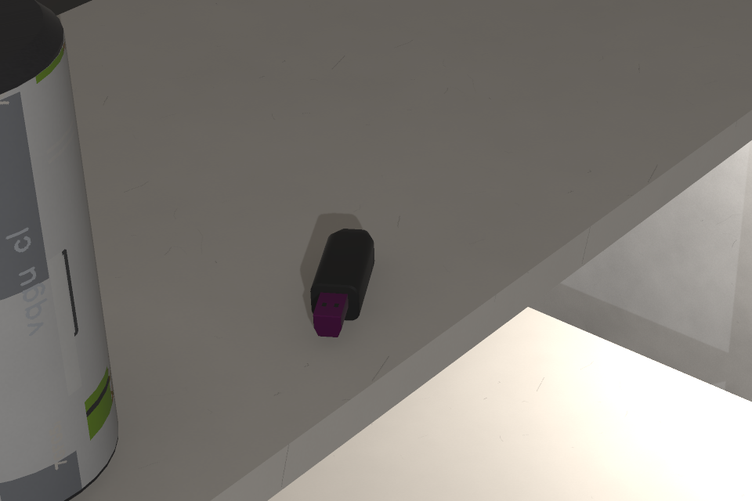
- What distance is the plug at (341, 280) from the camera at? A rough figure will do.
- Around 49cm.
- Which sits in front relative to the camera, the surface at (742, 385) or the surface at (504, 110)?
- The surface at (504, 110).
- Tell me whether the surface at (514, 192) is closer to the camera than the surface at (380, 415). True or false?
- False
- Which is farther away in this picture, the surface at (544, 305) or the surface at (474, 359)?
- the surface at (544, 305)
